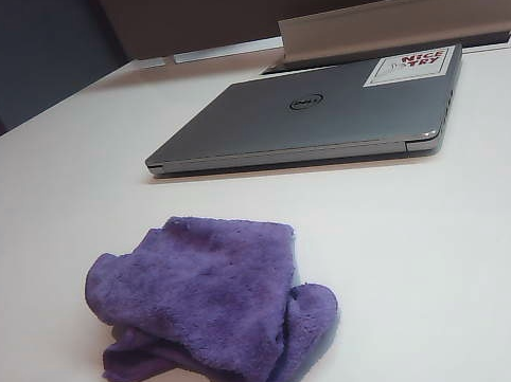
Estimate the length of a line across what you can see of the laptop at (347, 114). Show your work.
Real span ≈ 32.3 cm
Edges: (163, 145), (451, 98)
Span in the image = √((451 - 163)² + (145 - 98)²) = 292 px
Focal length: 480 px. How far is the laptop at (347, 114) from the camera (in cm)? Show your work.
Depth = focal length × real span / span in the image = 480 × 32.3 / 292 = 53.1 cm
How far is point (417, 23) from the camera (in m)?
0.70
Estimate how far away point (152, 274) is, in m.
0.31
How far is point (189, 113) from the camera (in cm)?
69.3
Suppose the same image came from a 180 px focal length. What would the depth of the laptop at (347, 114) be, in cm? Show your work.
Depth = focal length × real span / span in the image = 180 × 32.3 / 292 = 19.9 cm
